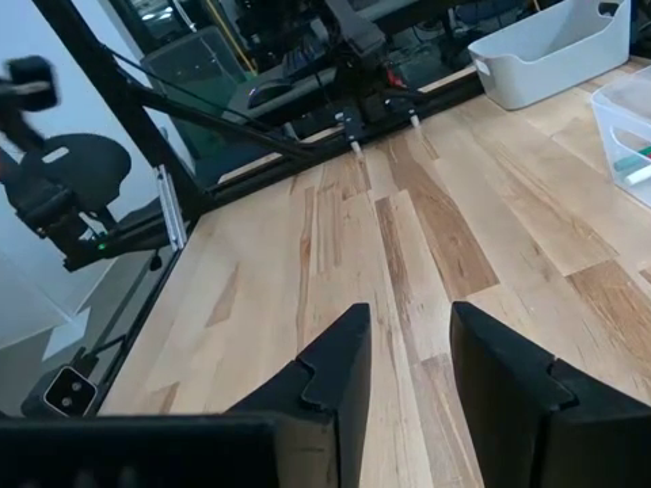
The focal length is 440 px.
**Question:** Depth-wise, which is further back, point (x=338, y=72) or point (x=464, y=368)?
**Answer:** point (x=338, y=72)

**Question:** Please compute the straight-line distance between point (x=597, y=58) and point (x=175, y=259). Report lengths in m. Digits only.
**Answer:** 0.672

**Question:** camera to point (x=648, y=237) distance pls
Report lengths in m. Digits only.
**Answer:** 0.307

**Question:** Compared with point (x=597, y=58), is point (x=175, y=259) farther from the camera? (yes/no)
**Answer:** Yes.

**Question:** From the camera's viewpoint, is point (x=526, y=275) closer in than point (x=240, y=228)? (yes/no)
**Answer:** Yes.

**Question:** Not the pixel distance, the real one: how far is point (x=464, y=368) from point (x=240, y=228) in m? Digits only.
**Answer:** 0.624

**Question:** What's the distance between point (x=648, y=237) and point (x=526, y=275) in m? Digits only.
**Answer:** 0.094

